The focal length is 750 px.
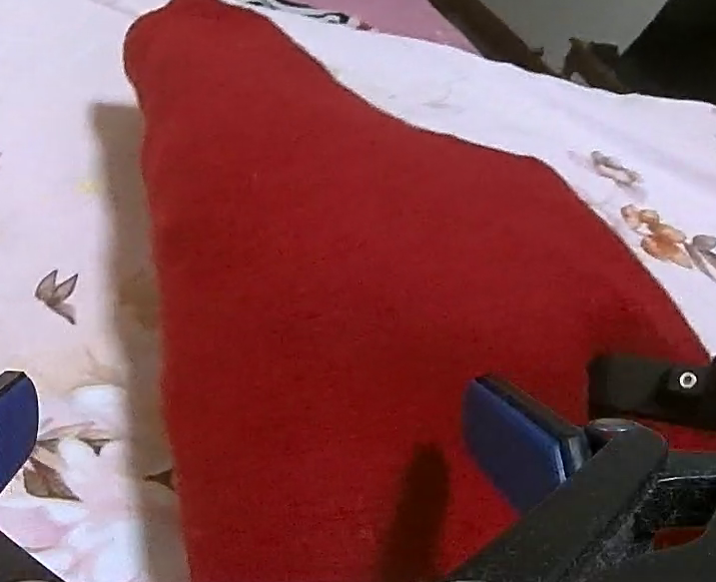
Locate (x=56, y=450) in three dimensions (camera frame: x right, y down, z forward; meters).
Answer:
(-0.078, 0.044, 0.184)

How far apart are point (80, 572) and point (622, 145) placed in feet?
1.446

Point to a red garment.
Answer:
[353, 273]

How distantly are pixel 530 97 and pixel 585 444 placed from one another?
414 millimetres

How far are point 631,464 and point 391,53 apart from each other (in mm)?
401

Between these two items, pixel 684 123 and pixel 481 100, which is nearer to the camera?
pixel 481 100

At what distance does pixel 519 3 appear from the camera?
3.103 metres

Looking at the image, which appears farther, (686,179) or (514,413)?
(686,179)

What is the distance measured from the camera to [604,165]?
0.448 m

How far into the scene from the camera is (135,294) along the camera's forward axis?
0.240 m

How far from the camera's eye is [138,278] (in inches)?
9.69

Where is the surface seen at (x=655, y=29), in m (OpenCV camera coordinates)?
(1.033, -0.843, 2.287)

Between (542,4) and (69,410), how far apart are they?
318.6 centimetres

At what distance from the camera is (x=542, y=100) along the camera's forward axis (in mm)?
490

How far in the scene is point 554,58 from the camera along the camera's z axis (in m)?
2.958

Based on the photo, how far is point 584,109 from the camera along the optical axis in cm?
50.8

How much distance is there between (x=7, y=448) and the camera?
0.381 ft
